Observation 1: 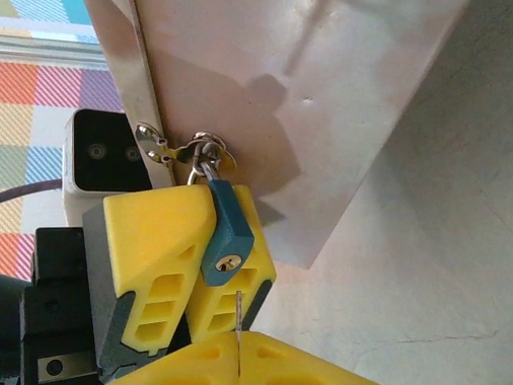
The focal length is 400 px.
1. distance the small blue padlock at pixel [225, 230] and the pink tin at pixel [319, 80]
about 4.7 centimetres
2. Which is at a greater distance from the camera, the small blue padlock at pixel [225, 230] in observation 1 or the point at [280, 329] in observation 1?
the point at [280, 329] in observation 1
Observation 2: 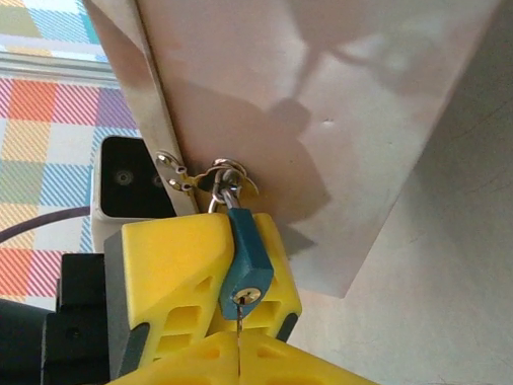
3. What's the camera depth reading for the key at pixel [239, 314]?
about 11.4 centimetres
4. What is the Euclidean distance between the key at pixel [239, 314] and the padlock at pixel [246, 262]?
about 2.1 centimetres
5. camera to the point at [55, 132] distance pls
about 79.3 centimetres
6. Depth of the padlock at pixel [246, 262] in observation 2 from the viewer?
about 10.3 centimetres
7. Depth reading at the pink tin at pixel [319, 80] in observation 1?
about 10.5 centimetres
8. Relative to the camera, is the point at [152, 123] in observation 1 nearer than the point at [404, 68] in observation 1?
nope
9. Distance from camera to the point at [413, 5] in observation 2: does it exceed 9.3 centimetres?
nope
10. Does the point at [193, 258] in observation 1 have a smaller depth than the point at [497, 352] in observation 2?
yep
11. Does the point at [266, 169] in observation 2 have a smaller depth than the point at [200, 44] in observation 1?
nope
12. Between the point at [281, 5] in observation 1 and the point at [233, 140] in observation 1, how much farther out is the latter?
about 4.4 centimetres
